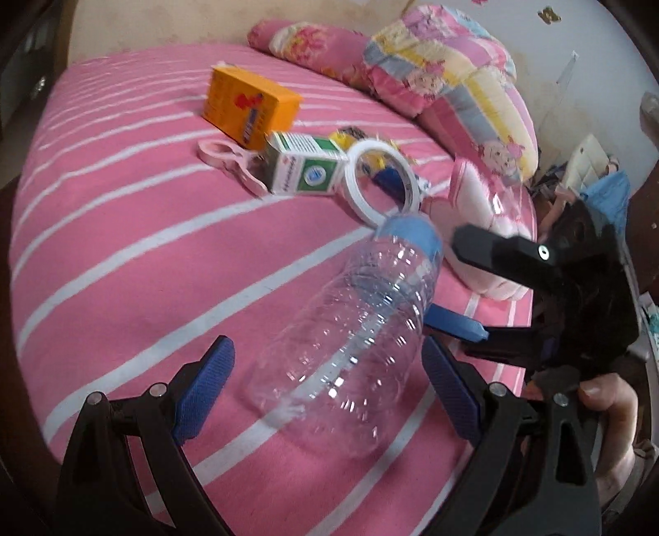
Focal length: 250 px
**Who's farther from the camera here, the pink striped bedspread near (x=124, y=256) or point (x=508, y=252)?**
The pink striped bedspread near (x=124, y=256) sits farther back.

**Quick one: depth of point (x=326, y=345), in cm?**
Close to 11.4cm.

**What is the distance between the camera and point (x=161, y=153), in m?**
It's about 0.188m away.

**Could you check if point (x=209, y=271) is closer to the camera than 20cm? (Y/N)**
Y

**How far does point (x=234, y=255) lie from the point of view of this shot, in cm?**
Estimated at 16.2cm.

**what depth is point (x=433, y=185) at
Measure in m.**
Its depth is about 0.380m.

